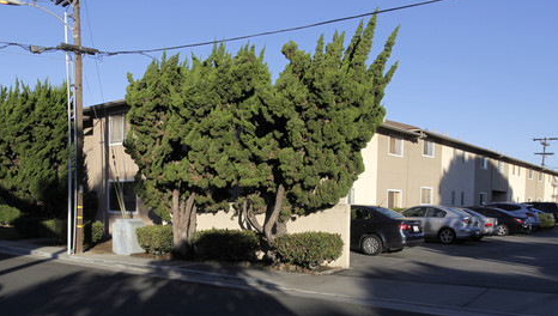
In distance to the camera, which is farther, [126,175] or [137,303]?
[126,175]

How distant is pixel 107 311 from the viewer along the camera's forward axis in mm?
8380

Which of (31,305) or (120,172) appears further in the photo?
(120,172)

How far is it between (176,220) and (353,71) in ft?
21.0

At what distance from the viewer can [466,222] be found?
19.9 m

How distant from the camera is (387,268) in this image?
1321cm

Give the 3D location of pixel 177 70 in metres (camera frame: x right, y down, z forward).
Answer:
(-2.81, -2.45, 14.77)

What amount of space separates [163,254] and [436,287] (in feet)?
26.1

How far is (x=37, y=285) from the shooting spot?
10.9 m

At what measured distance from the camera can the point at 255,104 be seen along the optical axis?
42.4 feet

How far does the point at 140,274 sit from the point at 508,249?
40.6ft

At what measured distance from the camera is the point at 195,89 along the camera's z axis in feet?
44.7

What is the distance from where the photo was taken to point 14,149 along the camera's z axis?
76.9ft

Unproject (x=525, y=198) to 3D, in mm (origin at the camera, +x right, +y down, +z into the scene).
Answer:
(22625, 3678, 49989)

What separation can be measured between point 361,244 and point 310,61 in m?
6.13

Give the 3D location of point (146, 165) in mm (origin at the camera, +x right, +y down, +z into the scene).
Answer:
(-3707, 216, 14886)

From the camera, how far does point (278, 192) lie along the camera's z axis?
13.0 metres

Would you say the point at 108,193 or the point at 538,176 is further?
the point at 538,176

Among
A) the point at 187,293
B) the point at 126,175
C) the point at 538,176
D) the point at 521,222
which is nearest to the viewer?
the point at 187,293

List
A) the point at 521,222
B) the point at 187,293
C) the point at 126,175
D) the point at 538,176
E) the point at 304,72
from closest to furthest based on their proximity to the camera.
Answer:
the point at 187,293 → the point at 304,72 → the point at 126,175 → the point at 521,222 → the point at 538,176

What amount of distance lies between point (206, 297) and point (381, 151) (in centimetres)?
1758

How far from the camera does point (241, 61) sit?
13.5 m

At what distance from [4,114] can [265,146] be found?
16.1 meters
